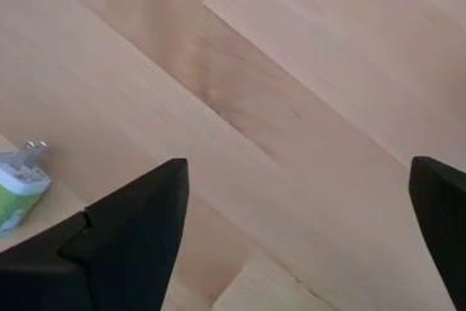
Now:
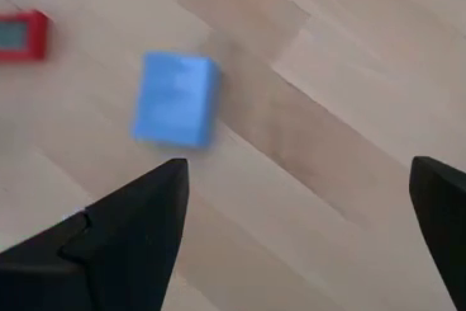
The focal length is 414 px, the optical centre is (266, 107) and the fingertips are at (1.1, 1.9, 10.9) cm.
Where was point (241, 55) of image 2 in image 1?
out of view
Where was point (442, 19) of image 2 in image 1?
out of view
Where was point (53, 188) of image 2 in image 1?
out of view
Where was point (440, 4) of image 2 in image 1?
out of view
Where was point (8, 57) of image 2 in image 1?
out of view
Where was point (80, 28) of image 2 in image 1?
out of view
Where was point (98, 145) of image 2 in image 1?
[6, 79]
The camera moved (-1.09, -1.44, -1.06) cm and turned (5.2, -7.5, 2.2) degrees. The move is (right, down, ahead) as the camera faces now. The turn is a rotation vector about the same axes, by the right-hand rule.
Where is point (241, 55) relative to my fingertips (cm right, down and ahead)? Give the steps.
In image 1: out of view, so can't triangulate
Depth by eye ≈ 28.3 cm
Right of the camera = (x - centre x) * depth / focal length = (241 - 266) * 28.3 / 414 = -1.7 cm
Down from the camera = (y - centre y) * depth / focal length = (55 - 107) * 28.3 / 414 = -3.6 cm
Offset = (right, down, depth) - fingertips = (-1.7, -3.6, 28.3) - (1.1, 1.9, 10.9) = (-2.8, -5.5, 17.4) cm
Between the fingers? no
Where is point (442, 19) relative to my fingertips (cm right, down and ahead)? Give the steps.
In image 1: out of view, so can't triangulate
Depth by eye ≈ 27.3 cm
Right of the camera = (x - centre x) * depth / focal length = (442 - 266) * 27.3 / 414 = 11.6 cm
Down from the camera = (y - centre y) * depth / focal length = (19 - 107) * 27.3 / 414 = -5.8 cm
Offset = (right, down, depth) - fingertips = (11.6, -5.8, 27.3) - (1.1, 1.9, 10.9) = (10.5, -7.7, 16.4) cm
Between the fingers? no
